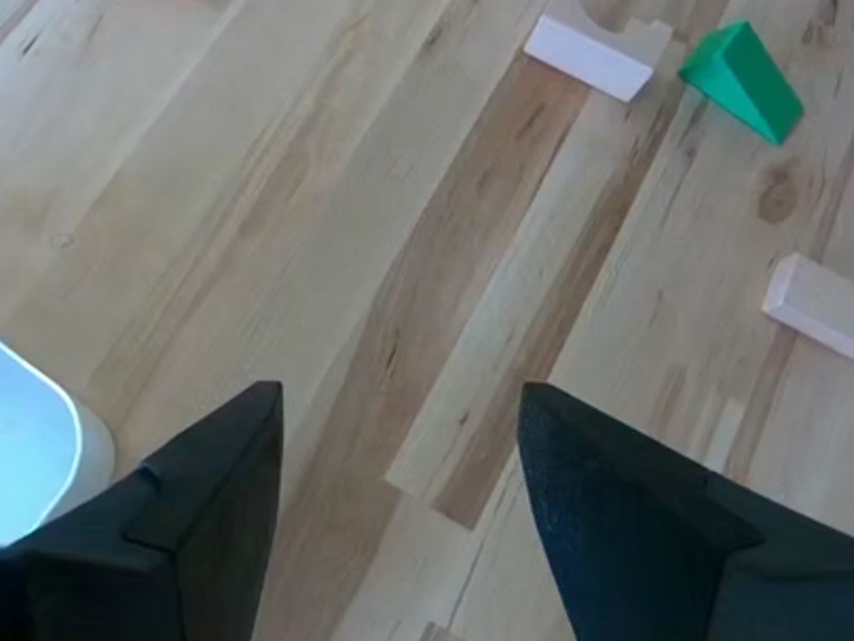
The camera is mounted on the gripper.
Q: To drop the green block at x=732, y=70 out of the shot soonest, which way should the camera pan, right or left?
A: left
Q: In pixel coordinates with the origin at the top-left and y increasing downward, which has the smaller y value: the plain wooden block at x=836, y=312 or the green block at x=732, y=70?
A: the green block
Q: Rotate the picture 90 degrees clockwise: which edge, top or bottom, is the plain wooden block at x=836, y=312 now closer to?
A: bottom
